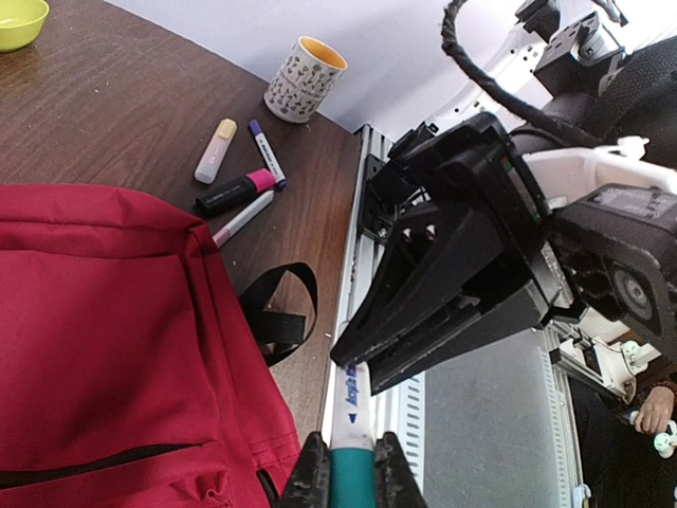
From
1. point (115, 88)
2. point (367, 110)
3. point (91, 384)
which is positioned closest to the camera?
point (91, 384)

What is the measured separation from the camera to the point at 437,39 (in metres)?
0.542

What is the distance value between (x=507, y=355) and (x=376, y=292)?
490mm

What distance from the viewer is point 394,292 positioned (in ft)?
0.488

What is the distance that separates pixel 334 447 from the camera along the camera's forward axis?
0.088 m

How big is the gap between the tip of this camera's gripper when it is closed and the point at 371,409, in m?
0.016

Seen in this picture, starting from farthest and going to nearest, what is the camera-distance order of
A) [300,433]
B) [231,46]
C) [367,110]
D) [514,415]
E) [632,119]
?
[367,110], [231,46], [514,415], [300,433], [632,119]

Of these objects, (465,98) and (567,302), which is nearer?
(567,302)

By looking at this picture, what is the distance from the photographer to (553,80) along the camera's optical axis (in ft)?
0.598

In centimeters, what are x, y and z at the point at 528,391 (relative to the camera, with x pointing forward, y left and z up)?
(52.7, -30.6, -21.3)

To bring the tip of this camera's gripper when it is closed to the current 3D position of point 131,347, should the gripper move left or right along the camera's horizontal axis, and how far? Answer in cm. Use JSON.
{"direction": "left", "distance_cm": 14.1}

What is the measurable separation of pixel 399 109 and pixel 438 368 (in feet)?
1.627

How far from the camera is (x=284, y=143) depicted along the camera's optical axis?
0.493 meters

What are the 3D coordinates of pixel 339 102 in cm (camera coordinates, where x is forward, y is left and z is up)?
(65.1, 1.7, 32.0)

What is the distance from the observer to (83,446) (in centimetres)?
14.6

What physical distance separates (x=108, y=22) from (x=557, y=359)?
1.048 metres

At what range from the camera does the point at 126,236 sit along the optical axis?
23.9cm

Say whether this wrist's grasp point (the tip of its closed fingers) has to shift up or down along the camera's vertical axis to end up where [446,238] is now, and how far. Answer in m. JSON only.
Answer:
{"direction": "up", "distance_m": 0.062}

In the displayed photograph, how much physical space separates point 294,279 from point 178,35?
1.641 feet

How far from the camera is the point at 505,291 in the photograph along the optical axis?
0.124m

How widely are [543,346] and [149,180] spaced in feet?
2.411

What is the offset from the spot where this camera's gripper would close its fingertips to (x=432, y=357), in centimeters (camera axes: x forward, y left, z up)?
(3.5, -3.0, 1.9)

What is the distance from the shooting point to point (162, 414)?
0.182m

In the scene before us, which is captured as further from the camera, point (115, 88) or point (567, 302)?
point (115, 88)

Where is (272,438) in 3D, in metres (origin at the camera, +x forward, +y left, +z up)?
(0.233, 0.054, -0.125)

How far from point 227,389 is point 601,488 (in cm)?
79.8

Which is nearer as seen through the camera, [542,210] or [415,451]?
[542,210]
